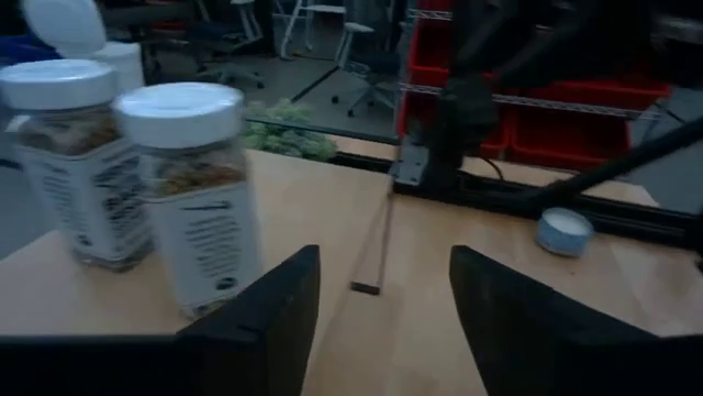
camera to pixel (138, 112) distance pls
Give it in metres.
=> 0.13
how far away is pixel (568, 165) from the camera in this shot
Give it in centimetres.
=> 182
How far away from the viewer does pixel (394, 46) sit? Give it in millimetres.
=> 2905
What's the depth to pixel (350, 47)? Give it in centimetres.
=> 282
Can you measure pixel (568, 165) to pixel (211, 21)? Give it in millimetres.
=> 3248
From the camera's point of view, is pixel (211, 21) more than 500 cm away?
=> no
